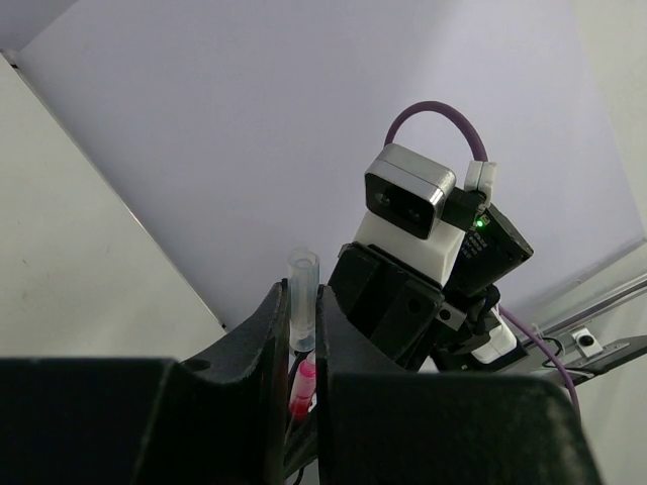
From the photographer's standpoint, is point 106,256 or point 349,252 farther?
point 106,256

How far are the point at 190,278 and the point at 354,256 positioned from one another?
0.694m

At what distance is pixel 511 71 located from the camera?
726mm

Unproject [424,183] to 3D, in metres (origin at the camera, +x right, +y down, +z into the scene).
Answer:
(0.050, -0.030, 0.193)

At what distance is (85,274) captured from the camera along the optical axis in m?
0.552

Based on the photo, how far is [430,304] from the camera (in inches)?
7.84

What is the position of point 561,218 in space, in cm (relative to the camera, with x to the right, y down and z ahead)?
(49.8, -5.5, 81.5)

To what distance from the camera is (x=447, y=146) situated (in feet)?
2.508

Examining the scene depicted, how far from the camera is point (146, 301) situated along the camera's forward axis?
640 mm

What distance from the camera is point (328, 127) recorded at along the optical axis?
75.0 cm

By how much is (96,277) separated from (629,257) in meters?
1.028

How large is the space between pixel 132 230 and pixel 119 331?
0.225m

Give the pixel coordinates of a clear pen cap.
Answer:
(302, 271)

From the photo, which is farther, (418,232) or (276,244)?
(276,244)

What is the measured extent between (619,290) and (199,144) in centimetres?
91.3

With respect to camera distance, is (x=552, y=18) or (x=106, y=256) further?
(x=552, y=18)

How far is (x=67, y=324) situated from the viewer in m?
0.481

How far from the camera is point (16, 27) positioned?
0.652 metres
